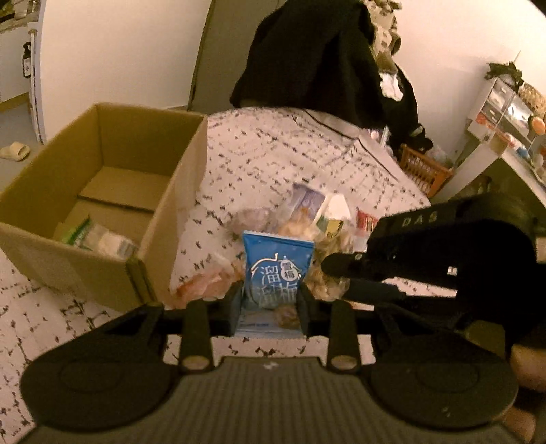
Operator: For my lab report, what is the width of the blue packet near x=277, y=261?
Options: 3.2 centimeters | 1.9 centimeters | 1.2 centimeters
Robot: 3.2 centimeters
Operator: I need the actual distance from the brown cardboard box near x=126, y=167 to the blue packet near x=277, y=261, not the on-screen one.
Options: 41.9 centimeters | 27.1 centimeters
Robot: 27.1 centimeters
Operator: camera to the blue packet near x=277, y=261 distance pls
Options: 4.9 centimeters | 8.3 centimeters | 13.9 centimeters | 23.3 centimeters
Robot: 13.9 centimeters
